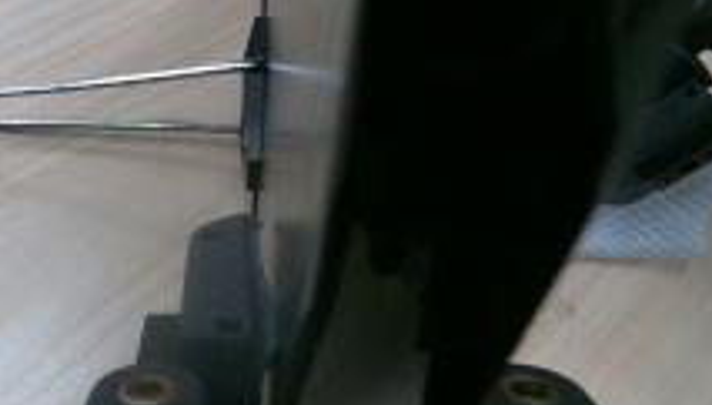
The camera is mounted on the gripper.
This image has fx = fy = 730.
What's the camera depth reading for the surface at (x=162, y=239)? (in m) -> 0.173 metres
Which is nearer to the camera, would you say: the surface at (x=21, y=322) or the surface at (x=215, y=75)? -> the surface at (x=21, y=322)
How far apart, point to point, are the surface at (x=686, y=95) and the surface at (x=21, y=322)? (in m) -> 0.164 metres
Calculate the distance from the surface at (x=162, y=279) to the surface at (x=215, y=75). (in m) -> 0.067 metres
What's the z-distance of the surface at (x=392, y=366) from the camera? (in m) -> 0.064 metres
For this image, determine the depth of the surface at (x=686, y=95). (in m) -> 0.189 metres
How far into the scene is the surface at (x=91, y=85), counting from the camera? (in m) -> 0.188 metres
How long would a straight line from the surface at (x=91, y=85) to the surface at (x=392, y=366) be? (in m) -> 0.151 metres
